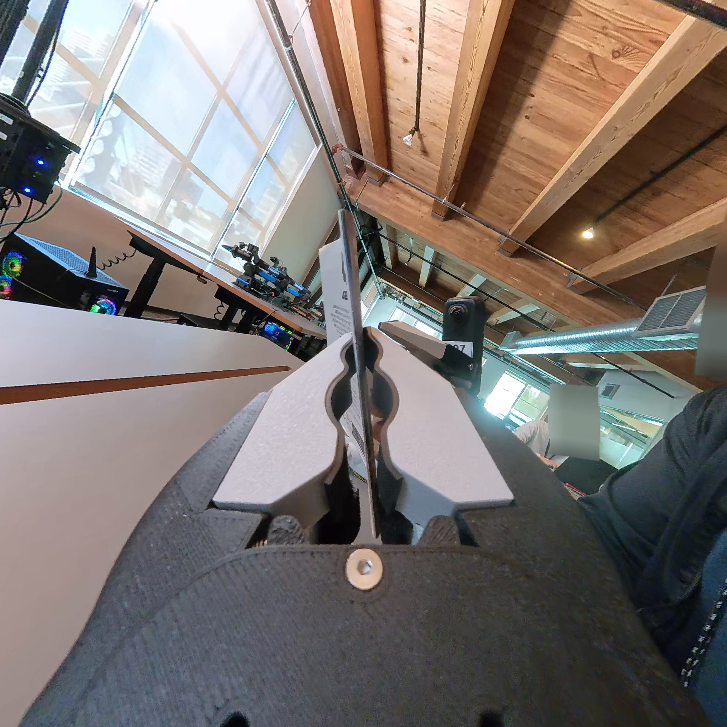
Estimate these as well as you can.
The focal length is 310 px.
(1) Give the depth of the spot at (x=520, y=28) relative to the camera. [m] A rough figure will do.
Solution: That's 2.3 meters.
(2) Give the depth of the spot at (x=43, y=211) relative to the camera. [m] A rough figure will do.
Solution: That's 2.0 meters.
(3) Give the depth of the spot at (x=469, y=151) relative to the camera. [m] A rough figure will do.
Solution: That's 3.7 meters.
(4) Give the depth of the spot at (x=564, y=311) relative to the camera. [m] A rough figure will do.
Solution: That's 4.8 meters.
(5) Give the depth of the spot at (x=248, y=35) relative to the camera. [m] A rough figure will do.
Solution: That's 2.6 meters.
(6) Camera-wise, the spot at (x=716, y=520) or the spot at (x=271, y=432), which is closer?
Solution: the spot at (x=271, y=432)
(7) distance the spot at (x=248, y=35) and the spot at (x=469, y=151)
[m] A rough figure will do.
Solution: I'd say 2.5 meters.
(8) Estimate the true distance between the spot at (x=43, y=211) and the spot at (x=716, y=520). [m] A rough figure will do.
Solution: About 3.1 meters apart.
